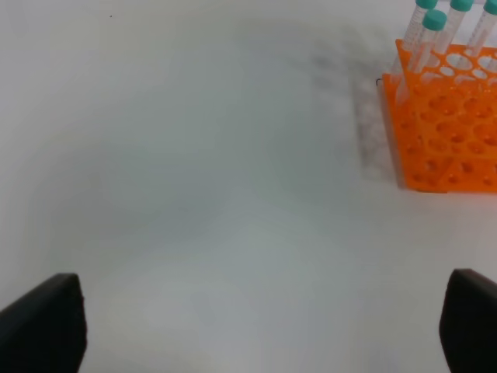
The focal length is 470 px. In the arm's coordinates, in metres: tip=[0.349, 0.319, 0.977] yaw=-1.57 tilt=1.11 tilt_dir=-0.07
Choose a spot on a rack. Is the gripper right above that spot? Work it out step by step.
Rack: pixel (446, 132)
Spot straight below the gripper: below the picture
Offset right in the picture: about 0.210 m
Offset up in the picture: about 0.279 m
Picture right, in the arm's axes = (cos(yaw), sin(yaw)) = (cos(-1.57), sin(-1.57)) = (0.001, -1.000)
Picture up, in the arm's axes = (-sin(yaw), cos(yaw)) = (1.000, 0.001)
Move = offset right * picture right + offset up * picture up = 0.210 * (0.001, -1.000) + 0.279 * (1.000, 0.001) = (0.279, -0.210) m
Target = tip + move = (0.349, 0.319) + (0.279, -0.210) = (0.628, 0.109) m
Length of the move = sqrt(0.279^2 + (-0.210)^2) = 0.349 m
Lined up (within 0.02 m)? 0.349 >= 0.02, so no
